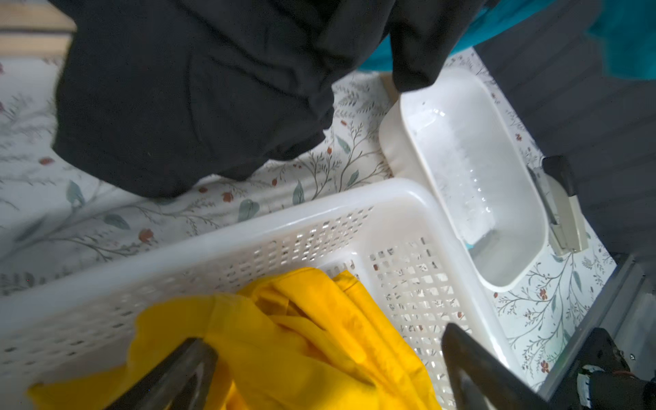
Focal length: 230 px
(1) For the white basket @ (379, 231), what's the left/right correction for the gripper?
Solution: Right by 0.050 m.
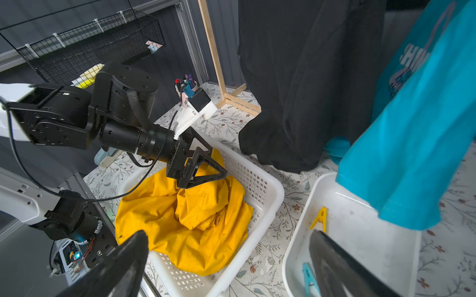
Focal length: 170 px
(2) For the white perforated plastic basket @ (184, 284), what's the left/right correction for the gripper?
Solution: Left by 0.079 m.
